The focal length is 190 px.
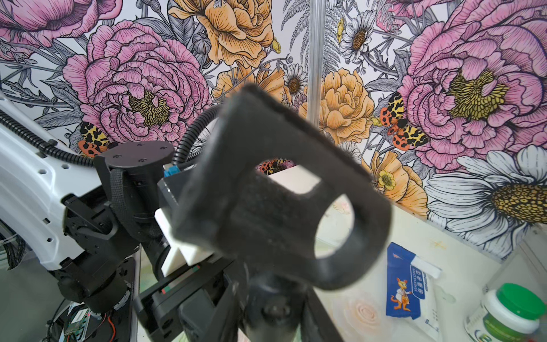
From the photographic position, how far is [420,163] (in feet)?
1.752

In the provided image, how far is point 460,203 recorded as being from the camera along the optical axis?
48.2 cm

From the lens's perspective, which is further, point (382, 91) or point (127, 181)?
point (382, 91)

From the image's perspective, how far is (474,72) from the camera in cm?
40.1

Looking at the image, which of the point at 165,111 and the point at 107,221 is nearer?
the point at 107,221

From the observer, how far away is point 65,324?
1.153ft

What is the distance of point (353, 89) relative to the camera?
64.4 cm

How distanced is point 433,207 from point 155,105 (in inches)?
33.12

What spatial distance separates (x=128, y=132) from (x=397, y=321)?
766mm

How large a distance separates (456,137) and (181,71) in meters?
0.732

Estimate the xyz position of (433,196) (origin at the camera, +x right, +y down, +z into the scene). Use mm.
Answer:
(458, 44, 531)

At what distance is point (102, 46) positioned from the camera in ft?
1.505

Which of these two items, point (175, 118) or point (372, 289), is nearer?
point (372, 289)

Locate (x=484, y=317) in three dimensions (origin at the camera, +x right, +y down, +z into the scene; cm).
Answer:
(33.1, 19.6, 29.2)

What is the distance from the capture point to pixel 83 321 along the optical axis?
1.178ft

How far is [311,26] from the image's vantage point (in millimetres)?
675

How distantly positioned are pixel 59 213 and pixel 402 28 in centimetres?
75.0

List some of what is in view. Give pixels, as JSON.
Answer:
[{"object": "clip", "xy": [281, 207]}]
